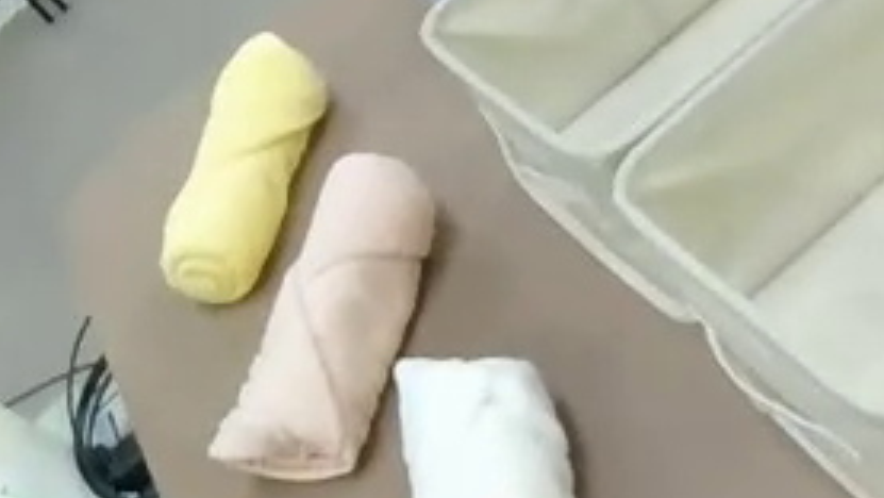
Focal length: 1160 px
Width across the yellow roll, please. Report lengths in metres. Reply in plain English.
Answer: Around 0.080 m across.
